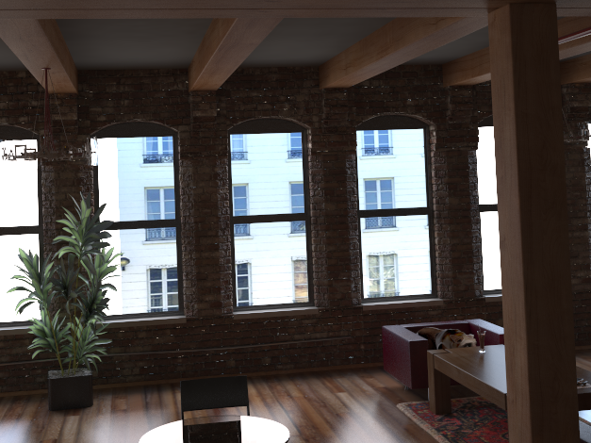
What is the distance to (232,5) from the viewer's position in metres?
4.39

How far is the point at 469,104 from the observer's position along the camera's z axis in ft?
31.0

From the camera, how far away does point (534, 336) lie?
15.6 feet

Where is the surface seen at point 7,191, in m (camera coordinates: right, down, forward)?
(-3.10, -0.32, 8.91)

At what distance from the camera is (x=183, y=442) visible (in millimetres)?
4039

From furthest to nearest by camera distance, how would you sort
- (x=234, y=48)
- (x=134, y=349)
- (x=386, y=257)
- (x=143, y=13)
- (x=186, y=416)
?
(x=386, y=257), (x=134, y=349), (x=186, y=416), (x=234, y=48), (x=143, y=13)

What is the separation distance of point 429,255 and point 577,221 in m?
1.83

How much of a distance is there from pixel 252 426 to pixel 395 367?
4278mm

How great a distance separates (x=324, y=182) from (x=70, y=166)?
319cm

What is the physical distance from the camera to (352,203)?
31.2ft

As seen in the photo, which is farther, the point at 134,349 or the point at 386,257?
the point at 386,257

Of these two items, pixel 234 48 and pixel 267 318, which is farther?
pixel 267 318

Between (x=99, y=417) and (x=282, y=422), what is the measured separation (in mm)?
1748

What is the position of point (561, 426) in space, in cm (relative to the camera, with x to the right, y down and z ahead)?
(148, 113, 480)

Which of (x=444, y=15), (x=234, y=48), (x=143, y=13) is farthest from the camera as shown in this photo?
(x=234, y=48)

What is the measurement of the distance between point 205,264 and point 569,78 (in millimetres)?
4695

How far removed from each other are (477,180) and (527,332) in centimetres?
536

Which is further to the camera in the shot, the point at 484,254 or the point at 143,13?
the point at 484,254

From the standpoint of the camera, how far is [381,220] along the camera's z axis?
972 centimetres

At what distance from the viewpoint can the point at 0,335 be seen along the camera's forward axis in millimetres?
8771

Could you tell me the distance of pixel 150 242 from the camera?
9.21 m

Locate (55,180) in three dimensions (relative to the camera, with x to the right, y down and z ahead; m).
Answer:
(-2.55, -0.44, 8.82)

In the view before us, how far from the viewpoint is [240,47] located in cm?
608
